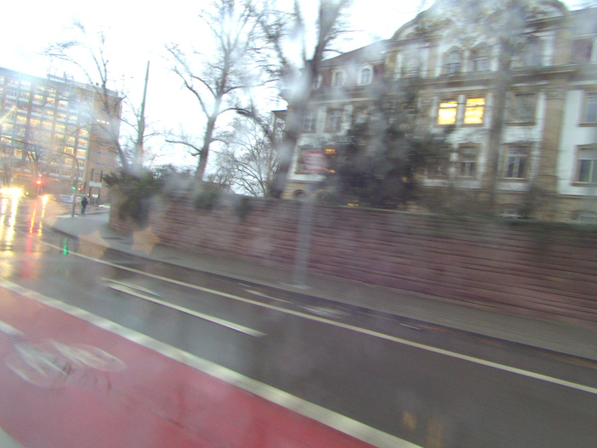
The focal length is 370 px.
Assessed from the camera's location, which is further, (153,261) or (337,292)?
(153,261)

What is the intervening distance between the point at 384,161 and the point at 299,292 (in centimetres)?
587

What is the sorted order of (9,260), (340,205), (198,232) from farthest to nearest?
(198,232), (340,205), (9,260)

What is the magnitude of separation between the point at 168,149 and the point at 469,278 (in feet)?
85.7

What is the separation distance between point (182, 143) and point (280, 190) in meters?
16.9

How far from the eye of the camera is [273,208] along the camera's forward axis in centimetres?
1349

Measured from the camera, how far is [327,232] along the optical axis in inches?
483

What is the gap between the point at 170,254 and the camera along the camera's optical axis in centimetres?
1413

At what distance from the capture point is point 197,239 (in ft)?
51.5

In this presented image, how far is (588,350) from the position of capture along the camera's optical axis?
6.54 metres

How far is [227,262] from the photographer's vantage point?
13.7 meters

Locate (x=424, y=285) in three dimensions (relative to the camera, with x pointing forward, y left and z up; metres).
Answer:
(10.44, -3.65, -1.70)

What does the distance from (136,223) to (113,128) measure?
13.3m

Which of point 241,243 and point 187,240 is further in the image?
point 187,240

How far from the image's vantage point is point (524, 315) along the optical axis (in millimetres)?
9062

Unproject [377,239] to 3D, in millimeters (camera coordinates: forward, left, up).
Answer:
(11334, -2456, -463)

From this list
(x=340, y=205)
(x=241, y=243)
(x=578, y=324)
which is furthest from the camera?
(x=241, y=243)

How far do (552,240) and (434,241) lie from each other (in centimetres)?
286

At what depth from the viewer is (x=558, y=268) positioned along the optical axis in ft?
28.8

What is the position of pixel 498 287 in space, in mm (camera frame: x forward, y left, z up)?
(9446, -5297, -1611)

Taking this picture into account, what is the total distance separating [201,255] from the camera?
14.8m

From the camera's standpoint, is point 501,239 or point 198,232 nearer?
point 501,239

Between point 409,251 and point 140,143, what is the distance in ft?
78.7
